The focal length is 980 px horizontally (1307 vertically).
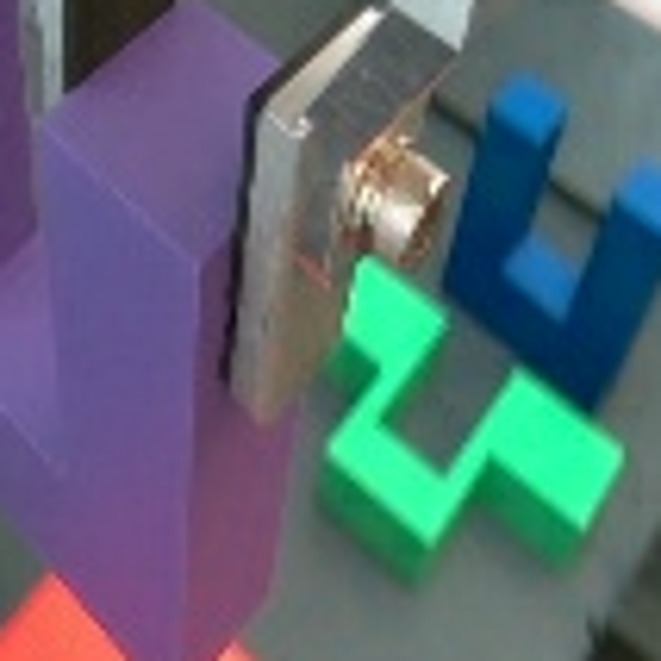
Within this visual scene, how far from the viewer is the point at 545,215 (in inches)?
25.27

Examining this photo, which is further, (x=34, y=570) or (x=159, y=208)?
(x=34, y=570)

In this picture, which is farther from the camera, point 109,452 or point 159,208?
point 109,452

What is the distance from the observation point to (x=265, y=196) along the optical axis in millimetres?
126

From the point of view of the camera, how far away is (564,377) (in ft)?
1.83

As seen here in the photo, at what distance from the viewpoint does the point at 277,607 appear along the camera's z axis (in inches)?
18.29

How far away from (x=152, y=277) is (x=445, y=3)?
0.05m

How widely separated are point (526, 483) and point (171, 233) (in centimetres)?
38.3

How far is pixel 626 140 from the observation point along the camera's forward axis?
638 millimetres

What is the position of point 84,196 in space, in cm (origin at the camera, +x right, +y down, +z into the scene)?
(-3.6, -1.5, 14.0)

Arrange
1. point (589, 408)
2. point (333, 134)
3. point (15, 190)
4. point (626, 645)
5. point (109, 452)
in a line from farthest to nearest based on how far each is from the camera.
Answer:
point (589, 408) → point (626, 645) → point (15, 190) → point (109, 452) → point (333, 134)

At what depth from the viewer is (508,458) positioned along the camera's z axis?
1.632 feet

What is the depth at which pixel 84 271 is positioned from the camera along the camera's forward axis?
0.489ft

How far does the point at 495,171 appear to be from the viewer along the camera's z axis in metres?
0.54

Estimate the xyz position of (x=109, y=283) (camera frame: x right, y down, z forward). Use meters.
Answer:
(-0.033, -0.005, 0.146)

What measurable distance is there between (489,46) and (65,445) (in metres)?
0.53

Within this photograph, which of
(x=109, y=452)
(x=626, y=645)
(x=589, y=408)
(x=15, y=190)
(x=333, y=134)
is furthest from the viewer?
(x=589, y=408)

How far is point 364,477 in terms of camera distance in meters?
0.48

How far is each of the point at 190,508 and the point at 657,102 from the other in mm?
525

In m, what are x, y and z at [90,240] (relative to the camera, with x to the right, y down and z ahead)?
(-0.036, -0.010, 0.144)

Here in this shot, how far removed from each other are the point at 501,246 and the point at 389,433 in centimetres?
9.5

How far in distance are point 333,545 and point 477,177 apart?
165mm
